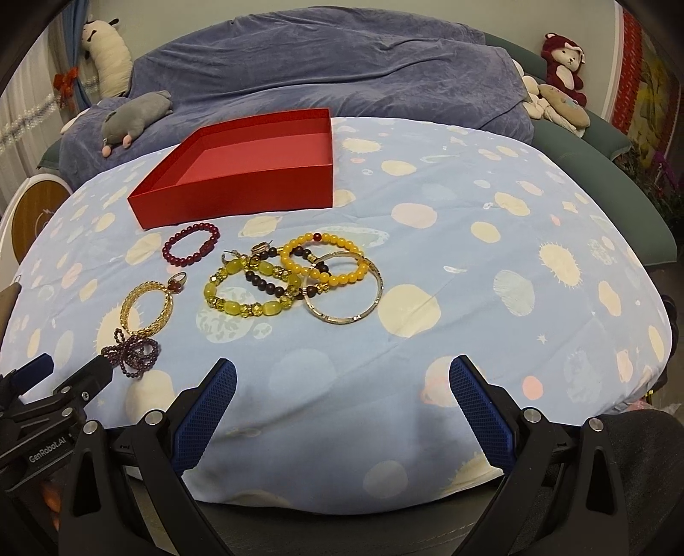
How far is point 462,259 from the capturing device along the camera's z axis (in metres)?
0.218

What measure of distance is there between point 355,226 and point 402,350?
12.8 centimetres

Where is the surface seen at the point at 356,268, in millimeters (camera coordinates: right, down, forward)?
(11, -15, 213)

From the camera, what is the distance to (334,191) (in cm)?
28.1

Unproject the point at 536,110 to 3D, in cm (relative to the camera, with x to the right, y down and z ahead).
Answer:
(103.8, -95.4, 89.4)

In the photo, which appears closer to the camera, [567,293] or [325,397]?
[325,397]

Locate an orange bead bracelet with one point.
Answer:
(327,259)

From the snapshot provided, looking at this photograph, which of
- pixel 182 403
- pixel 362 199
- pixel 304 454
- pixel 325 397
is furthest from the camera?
pixel 362 199

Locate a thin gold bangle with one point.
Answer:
[344, 289]

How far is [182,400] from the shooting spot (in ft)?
0.247

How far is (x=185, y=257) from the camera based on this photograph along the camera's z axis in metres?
0.224

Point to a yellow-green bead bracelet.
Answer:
(252, 287)

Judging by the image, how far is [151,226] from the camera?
0.253 meters

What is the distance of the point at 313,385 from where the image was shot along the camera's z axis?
15.4 centimetres

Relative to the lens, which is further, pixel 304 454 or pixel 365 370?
pixel 365 370

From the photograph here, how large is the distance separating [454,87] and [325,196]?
1130 millimetres

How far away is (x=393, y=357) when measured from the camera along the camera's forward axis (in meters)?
0.165

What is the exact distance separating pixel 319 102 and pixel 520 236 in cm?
85.4

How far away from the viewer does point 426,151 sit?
1.198 feet

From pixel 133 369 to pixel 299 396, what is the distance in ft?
0.450
